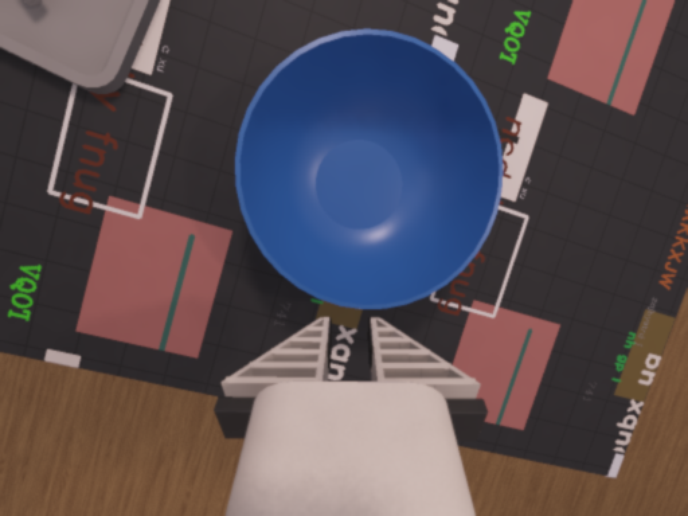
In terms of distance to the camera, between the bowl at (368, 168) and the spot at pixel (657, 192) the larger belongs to the spot at pixel (657, 192).
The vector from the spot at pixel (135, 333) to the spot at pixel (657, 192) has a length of 488 millimeters.
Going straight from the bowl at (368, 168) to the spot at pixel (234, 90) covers 121 millimeters.
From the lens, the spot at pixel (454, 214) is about 260 millimeters away.
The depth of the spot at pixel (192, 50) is 253 millimeters.
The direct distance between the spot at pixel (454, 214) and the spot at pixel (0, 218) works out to 341 millimeters.
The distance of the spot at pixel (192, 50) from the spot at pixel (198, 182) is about 98 millimeters.
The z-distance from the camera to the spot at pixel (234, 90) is 260 millimeters.
